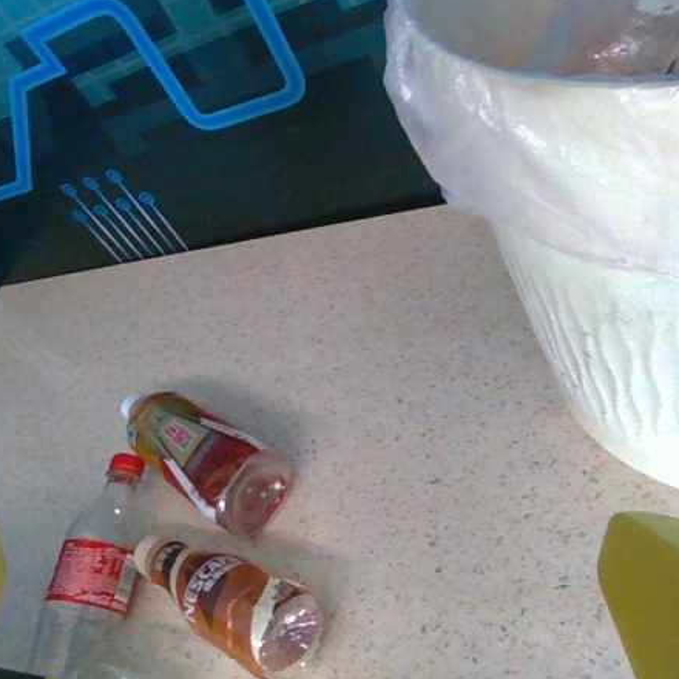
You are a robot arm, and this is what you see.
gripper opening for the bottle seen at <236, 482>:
6.1 cm
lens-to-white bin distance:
17.5 cm
